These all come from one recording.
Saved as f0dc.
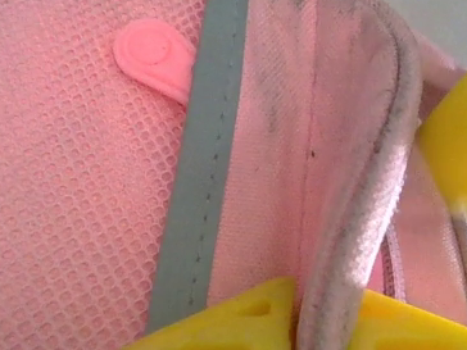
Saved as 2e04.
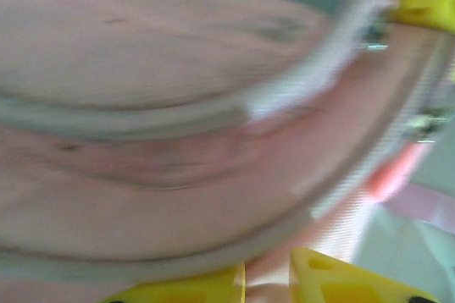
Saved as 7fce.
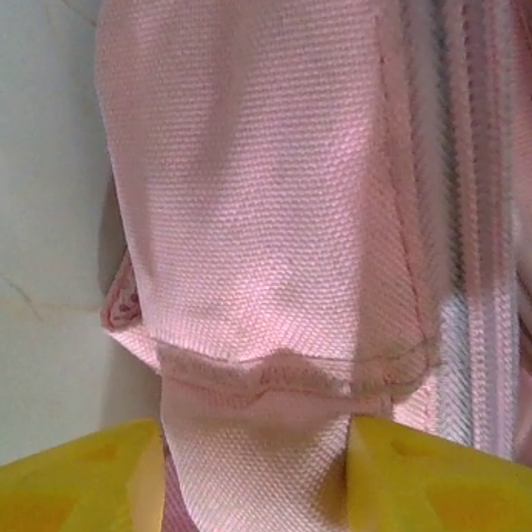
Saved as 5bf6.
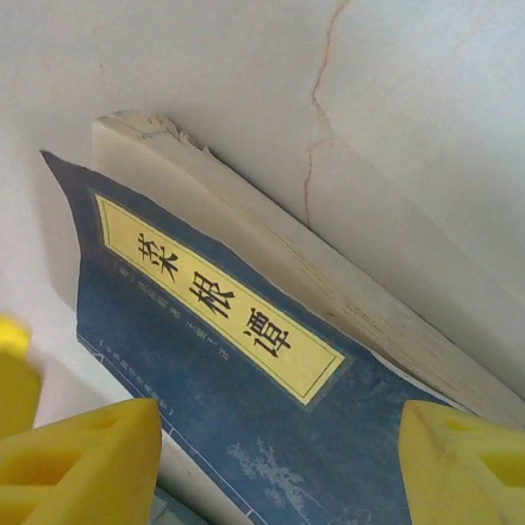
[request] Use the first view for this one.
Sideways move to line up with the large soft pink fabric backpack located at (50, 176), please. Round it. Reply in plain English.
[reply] I need to move sideways to line up with the large soft pink fabric backpack located at (50, 176), and the move is 5 cm to the left.
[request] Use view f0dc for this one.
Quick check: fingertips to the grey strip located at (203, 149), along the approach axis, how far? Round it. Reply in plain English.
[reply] Only counting the approach direction, the grey strip located at (203, 149) is forward of the fingertip plane by 2 cm.
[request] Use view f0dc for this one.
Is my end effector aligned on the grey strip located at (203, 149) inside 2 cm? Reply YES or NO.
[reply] NO.
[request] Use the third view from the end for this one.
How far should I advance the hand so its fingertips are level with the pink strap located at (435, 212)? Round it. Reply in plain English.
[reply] The approach-axis offset between the TCP and the pink strap located at (435, 212) is 12 cm.
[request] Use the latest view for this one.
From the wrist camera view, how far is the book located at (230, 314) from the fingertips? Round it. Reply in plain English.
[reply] The book located at (230, 314) is located 5 cm from the end effector's fingertips.
